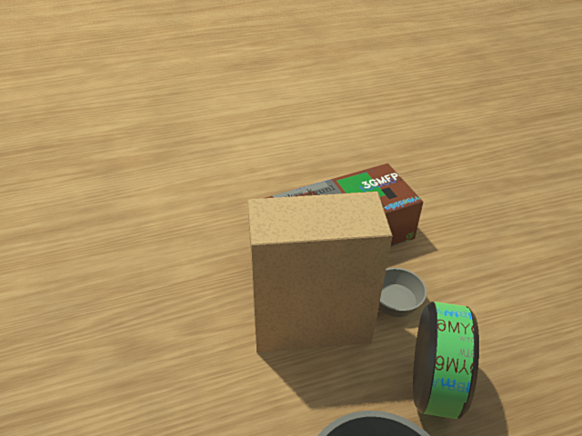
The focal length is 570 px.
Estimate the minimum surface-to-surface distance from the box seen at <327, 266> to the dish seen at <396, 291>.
0.007 metres
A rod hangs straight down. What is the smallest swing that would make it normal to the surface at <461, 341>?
15 deg
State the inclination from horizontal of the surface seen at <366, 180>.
0 deg
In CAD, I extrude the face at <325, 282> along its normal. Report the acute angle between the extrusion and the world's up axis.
90 deg
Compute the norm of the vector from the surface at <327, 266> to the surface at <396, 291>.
0.142 metres
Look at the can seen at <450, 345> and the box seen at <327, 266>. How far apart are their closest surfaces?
0.036 metres
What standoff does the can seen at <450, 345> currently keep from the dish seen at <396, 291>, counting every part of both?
0.027 metres
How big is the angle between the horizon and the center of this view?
43 deg
